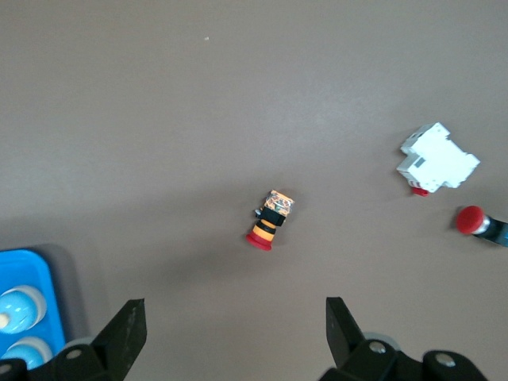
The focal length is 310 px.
Q1. Can you tell me the distance from the gripper's fingers to the red cap at (470,218)?
A1. about 36.2 cm

